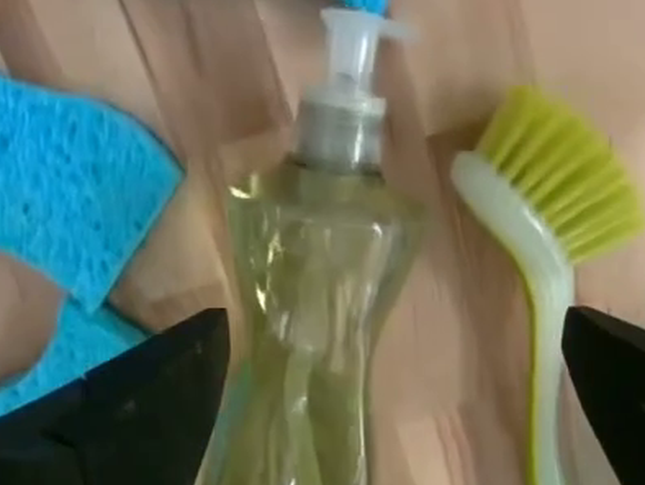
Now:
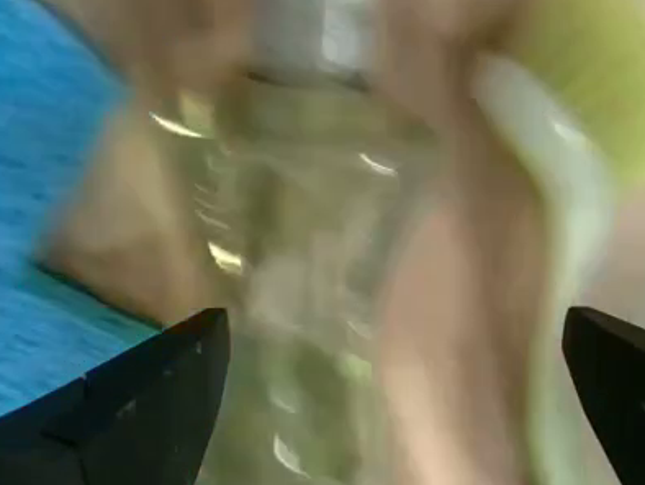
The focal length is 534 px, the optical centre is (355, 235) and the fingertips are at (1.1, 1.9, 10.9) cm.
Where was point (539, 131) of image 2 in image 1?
[503, 213]
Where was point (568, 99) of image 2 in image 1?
[522, 187]
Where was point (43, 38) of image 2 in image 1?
[133, 143]
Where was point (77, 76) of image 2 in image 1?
[153, 169]
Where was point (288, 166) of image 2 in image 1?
[319, 229]
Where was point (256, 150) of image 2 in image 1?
[296, 217]
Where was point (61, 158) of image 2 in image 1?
[138, 225]
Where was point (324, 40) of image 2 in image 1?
[350, 142]
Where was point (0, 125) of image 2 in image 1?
[98, 201]
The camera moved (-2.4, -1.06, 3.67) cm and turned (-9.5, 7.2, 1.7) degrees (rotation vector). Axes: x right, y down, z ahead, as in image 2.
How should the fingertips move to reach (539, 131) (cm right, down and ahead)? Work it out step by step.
In image 1: (503, 213)
Lens distortion: small
Without the rotation = (503, 213) rotated by (9.5, -7.2, -1.7) degrees = (433, 121)
Disparity in x = 433 - 539 = -106 px
Pixels from centre = 433 - 355 = 78 px
Depth = (focal length × move right - pixels from centre × move ahead) / disparity = (534 × (-2.4) - 78 × 3.67) / (-106) = (-1281.6 - 286.26) / (-106) = -1567.86 / (-106) = 14.8 cm
Right of the camera = (x - centre x) × depth / focal length = (539 - 355) × 14.8 / 534 = 5.1 cm
Down from the camera = (y - centre y) × depth / focal length = (131 - 235) × 14.8 / 534 = -2.9 cm
Offset = (right, down, depth) - fingertips = (5.1, -2.9, 14.8) - (1.1, 1.9, 10.9) = (4.0, -4.8, 3.9) cm
Would closing now pinch that exact spot? no
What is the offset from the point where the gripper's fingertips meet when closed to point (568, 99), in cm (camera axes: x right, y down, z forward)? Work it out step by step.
In image 1: (522, 187)
Lens distortion: small
Without the rotation = (522, 187) rotated by (9.5, -7.2, -1.7) degrees = (452, 94)
Disparity in x = 452 - 568 = -116 px
Pixels from centre = 452 - 355 = 97 px
Depth = (focal length × move right - pixels from centre × move ahead) / disparity = (534 × (-2.4) - 97 × 3.67) / (-116) = (-1281.6 - 355.99) / (-116) = -1637.59 / (-116) = 14.1 cm
Right of the camera = (x - centre x) × depth / focal length = (568 - 355) × 14.1 / 534 = 5.6 cm
Down from the camera = (y - centre y) × depth / focal length = (99 - 235) × 14.1 / 534 = -3.6 cm
Offset = (right, down, depth) - fingertips = (5.6, -3.6, 14.1) - (1.1, 1.9, 10.9) = (4.5, -5.5, 3.2) cm
Would closing now pinch that exact spot? no
